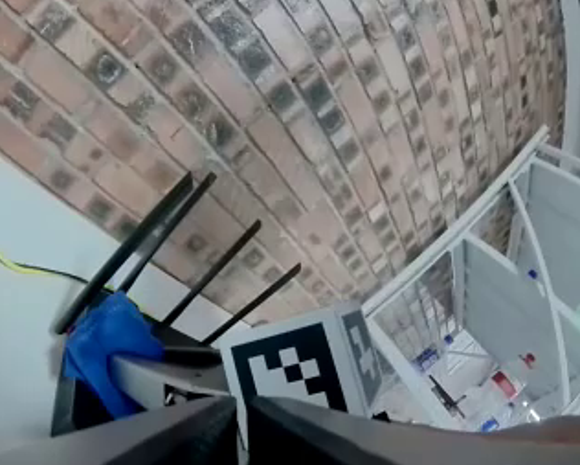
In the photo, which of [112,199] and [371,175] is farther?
[371,175]

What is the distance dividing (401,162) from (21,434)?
2.630 feet

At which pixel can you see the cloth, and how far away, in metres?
(109, 342), 0.184 metres

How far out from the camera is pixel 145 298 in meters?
0.404

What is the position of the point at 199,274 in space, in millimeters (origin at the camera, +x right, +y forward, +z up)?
(-196, 572, -91)

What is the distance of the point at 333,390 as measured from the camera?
0.124 m

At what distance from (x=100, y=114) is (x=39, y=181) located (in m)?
0.150

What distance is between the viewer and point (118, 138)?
378 millimetres

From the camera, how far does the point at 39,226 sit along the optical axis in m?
0.288

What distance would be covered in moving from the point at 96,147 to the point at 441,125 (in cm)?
77.8

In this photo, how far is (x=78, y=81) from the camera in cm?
31.1

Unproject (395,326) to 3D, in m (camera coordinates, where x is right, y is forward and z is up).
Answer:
(0.466, 1.150, -0.398)

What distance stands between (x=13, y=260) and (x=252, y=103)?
420 millimetres

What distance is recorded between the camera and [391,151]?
64.6 centimetres

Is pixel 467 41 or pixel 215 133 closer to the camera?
pixel 215 133

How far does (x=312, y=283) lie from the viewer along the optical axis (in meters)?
0.755

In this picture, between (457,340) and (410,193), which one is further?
(457,340)

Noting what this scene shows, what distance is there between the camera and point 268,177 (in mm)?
537
